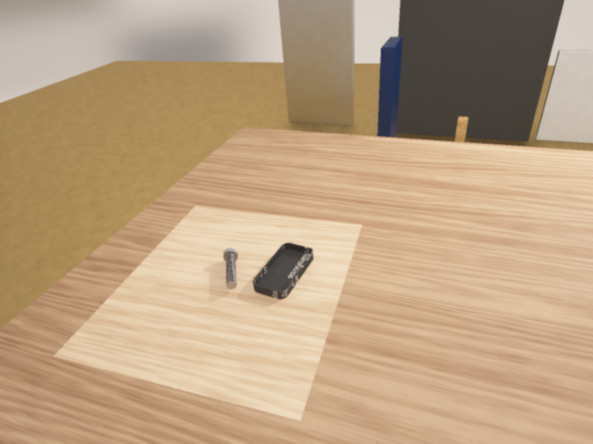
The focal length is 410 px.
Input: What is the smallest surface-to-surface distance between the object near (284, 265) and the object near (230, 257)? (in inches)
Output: 1.0 inches
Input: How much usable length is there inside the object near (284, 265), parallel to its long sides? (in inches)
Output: 4.3 inches
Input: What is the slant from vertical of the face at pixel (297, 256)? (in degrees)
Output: 89°
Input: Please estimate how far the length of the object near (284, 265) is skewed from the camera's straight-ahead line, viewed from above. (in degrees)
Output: 29°
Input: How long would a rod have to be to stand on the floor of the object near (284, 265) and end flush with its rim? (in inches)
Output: 0.5 inches
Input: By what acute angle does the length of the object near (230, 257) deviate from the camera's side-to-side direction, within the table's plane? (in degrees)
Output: 81°
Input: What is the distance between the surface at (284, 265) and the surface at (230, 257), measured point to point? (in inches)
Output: 3.5 inches
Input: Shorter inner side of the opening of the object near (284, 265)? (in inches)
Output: 2.1 inches
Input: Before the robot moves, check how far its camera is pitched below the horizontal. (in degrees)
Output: 34°
